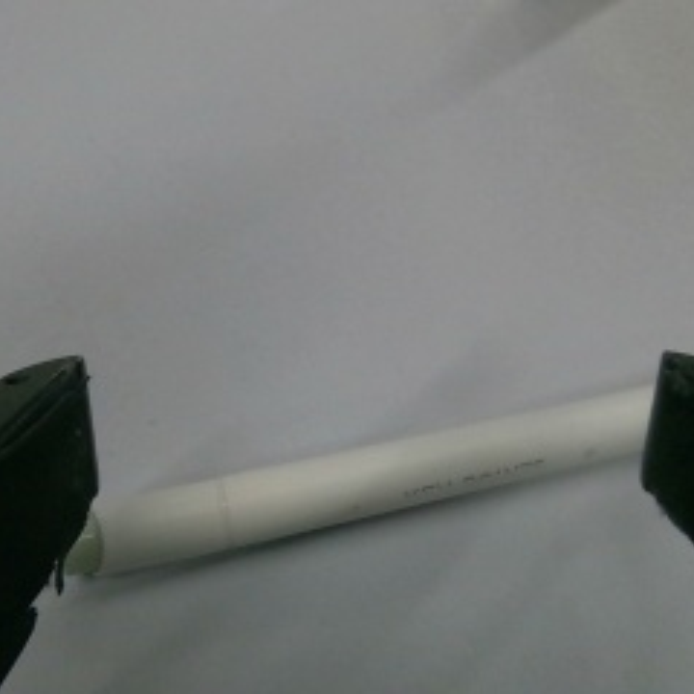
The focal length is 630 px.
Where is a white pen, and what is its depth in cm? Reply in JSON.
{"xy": [371, 484], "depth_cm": 11.5}
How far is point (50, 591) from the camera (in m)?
0.112
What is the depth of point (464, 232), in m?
0.158
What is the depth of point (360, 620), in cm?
11.2
